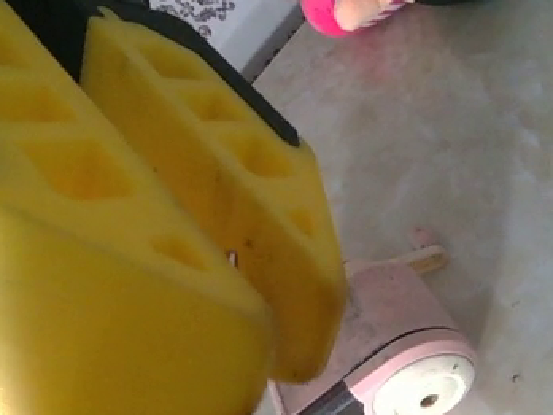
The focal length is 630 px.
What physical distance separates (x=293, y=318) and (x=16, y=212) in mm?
39

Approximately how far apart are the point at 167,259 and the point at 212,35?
59.1cm

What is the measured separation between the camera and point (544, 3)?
1.310 feet

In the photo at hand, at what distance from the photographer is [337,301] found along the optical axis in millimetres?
82

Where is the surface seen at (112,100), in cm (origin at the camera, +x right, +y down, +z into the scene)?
(-2.8, -1.8, 10.5)

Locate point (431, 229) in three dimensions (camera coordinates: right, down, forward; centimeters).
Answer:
(8.7, 1.3, 36.0)

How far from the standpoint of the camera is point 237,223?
88mm

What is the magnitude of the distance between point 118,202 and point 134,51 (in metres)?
0.044

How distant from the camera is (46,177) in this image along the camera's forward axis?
69mm

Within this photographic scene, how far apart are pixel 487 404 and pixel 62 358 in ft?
0.857

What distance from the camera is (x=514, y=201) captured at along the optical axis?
336mm

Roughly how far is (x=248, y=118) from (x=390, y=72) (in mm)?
378

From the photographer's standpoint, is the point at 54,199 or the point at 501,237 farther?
the point at 501,237

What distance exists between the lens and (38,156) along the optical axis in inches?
2.71

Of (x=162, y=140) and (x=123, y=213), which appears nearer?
(x=123, y=213)

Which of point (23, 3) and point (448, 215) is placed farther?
point (448, 215)

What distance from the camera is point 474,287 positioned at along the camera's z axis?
323mm

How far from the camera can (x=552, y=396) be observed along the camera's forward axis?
0.269 m

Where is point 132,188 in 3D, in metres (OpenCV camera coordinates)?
(-0.017, -0.002, 0.072)

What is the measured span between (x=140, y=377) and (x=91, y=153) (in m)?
0.028

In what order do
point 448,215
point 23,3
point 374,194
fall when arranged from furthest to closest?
point 374,194
point 448,215
point 23,3

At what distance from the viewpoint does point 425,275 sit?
34.5 centimetres

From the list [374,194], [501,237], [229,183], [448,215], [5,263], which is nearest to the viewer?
[5,263]
